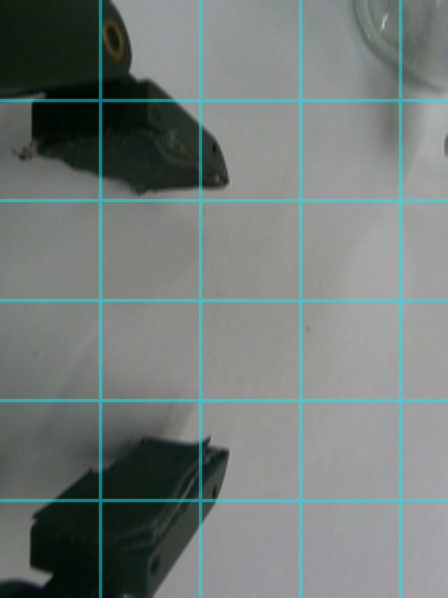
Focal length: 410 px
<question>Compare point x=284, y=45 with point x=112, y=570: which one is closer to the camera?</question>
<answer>point x=112, y=570</answer>
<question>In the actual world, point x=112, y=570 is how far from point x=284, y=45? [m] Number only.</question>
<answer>0.14</answer>
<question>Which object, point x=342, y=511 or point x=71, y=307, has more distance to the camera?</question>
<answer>point x=342, y=511</answer>
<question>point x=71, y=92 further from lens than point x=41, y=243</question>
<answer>No.</answer>
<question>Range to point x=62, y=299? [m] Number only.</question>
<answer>0.10</answer>
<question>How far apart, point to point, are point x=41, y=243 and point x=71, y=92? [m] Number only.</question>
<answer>0.04</answer>
